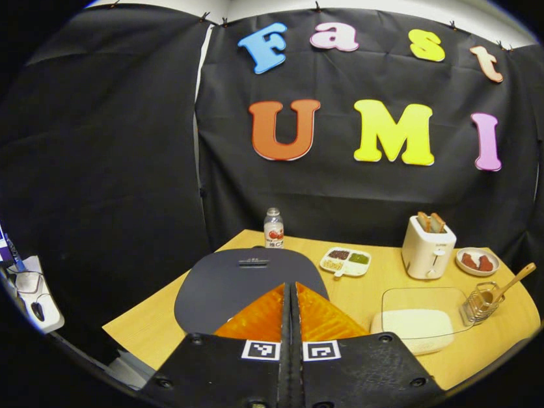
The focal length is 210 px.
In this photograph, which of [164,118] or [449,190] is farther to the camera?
[164,118]

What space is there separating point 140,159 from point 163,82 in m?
0.413

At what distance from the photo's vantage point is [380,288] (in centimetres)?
46.2

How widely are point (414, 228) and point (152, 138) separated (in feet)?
3.504

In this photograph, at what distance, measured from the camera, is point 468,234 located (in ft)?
1.929

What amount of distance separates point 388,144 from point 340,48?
1.757 feet

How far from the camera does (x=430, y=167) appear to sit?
0.634m

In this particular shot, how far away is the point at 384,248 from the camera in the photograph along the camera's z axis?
0.680 metres

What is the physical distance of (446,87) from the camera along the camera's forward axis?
0.487 metres

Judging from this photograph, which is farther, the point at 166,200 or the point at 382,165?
the point at 166,200

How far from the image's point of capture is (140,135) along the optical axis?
2.338 ft

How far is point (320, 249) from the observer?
2.431 ft

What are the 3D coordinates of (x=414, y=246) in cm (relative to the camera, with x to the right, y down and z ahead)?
(40.1, 14.7, 47.9)

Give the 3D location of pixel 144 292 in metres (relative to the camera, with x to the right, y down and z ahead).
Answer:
(-0.665, 0.513, 0.822)

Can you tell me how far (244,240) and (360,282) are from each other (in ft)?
1.602

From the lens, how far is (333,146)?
2.503 feet

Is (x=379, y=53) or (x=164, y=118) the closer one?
(x=379, y=53)
